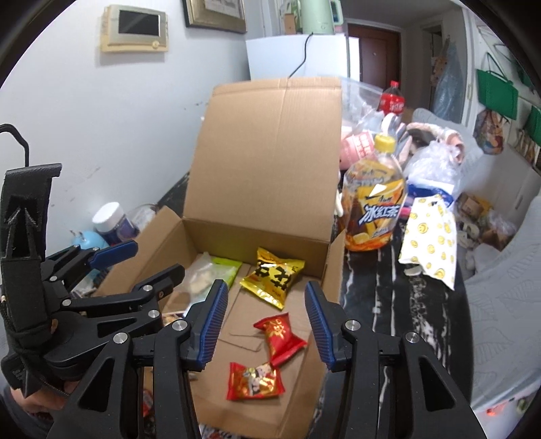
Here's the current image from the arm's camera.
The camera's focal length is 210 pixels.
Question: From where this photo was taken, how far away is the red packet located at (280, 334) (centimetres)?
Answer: 22.6 centimetres or so.

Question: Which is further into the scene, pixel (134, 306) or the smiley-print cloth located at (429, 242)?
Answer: The smiley-print cloth located at (429, 242) is farther.

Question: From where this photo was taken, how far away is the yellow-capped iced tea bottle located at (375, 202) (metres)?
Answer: Somewhere near 0.264 metres.

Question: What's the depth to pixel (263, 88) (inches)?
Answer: Close to 11.1 inches.

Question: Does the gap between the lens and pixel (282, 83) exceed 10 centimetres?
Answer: Yes.

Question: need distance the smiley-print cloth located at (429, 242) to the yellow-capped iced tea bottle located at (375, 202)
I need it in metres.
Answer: About 0.148 metres apart.

